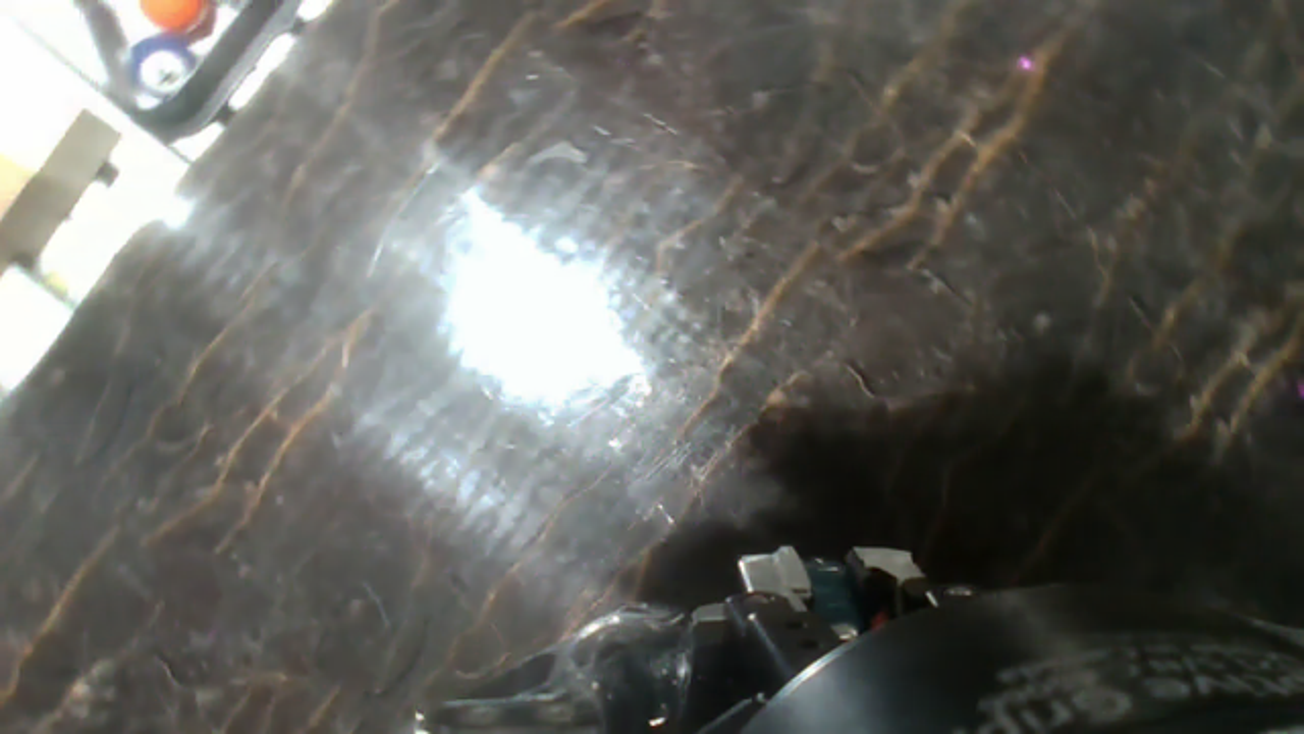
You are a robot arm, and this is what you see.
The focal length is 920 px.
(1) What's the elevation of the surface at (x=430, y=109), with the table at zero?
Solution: Around 0 mm.
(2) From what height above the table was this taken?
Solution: Around 371 mm.
